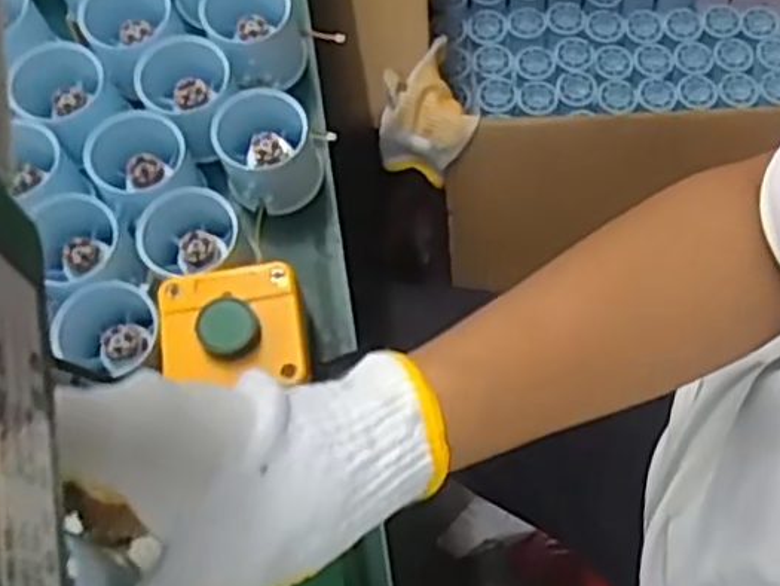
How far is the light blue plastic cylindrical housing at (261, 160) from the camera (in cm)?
50.9
